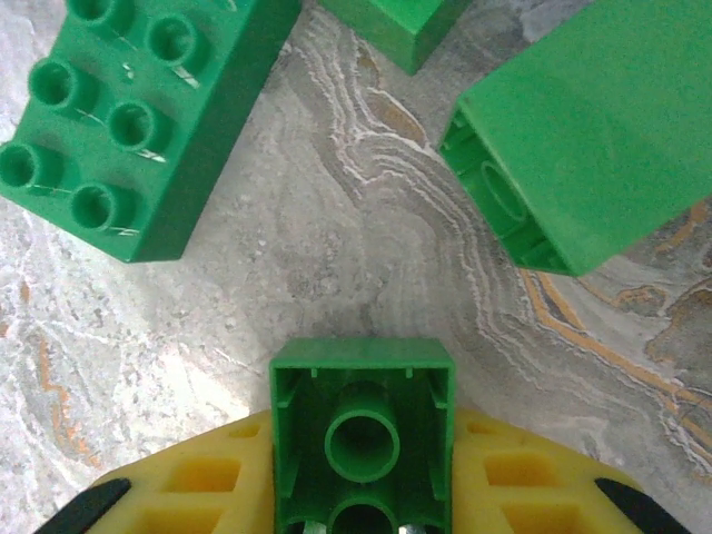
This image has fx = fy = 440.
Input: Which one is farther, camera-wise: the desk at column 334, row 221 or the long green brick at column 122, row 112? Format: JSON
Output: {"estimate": "desk"}
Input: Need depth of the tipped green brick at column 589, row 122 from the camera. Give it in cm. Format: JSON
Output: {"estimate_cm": 6}
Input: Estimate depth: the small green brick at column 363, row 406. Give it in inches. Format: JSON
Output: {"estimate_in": 3}
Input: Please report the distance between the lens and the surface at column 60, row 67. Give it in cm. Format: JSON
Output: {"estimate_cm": 8}
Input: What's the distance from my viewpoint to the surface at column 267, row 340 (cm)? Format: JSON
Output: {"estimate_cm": 10}
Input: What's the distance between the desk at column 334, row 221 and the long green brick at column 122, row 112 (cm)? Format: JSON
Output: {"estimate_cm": 4}
